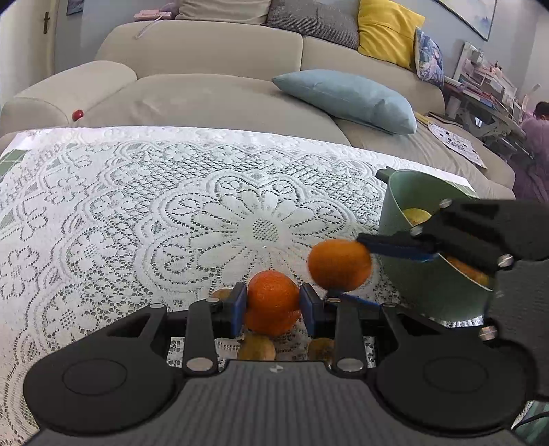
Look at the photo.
Tell me if the orange at x=340, y=265 would slide into a 0.02 meters opening without touching the sides.
Options: No | Yes
=> No
Report the depth value at the orange at x=340, y=265.
Options: 0.158 meters | 0.087 meters
=> 0.158 meters
The blue cushion at x=347, y=96 is how far from the camera?
Options: 0.643 meters | 0.421 meters
=> 0.643 meters
I'd like the distance from the camera to the green bowl.
Options: 0.113 meters | 0.174 meters
=> 0.174 meters
